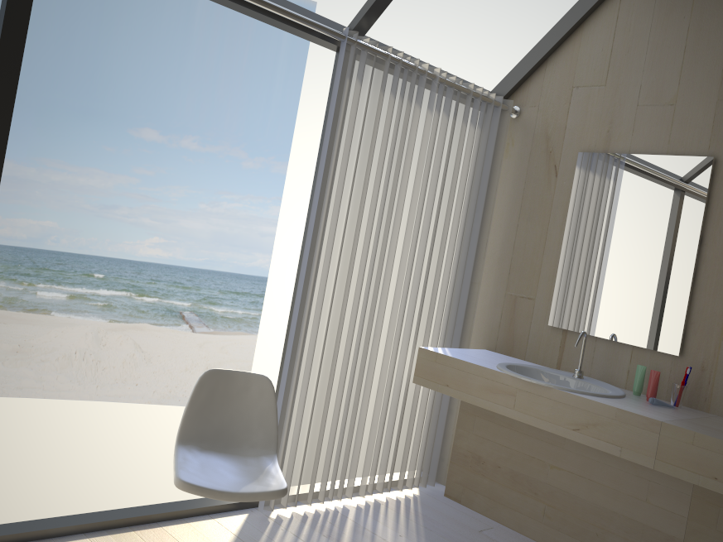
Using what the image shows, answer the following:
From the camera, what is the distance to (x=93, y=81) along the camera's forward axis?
12.2m

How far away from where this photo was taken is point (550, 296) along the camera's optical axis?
12.0 feet

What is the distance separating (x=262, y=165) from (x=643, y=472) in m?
11.3

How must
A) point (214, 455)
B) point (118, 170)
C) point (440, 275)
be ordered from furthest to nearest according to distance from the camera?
point (118, 170), point (440, 275), point (214, 455)

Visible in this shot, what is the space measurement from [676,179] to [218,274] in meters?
11.1

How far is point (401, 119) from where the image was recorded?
3.37 m

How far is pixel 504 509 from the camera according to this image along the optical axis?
11.7 ft

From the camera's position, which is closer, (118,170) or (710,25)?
(710,25)

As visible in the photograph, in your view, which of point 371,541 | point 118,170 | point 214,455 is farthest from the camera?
point 118,170

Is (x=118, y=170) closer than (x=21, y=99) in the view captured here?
No

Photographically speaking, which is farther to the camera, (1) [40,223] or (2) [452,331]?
(1) [40,223]

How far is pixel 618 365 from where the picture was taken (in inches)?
133

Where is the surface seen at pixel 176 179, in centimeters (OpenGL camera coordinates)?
(-329, 162, -1301)

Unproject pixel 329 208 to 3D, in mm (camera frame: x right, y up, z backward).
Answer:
(-140, 273, -3169)

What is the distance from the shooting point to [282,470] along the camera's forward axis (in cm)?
322

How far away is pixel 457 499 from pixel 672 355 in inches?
51.8

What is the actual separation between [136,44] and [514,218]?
10404 mm

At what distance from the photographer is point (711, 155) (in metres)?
3.15

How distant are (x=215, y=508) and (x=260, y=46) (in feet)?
37.8

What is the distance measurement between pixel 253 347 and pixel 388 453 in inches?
415

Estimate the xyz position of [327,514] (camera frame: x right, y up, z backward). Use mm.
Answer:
(-151, -1084, -3322)

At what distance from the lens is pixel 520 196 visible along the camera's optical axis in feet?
12.6

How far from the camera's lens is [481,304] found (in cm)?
396
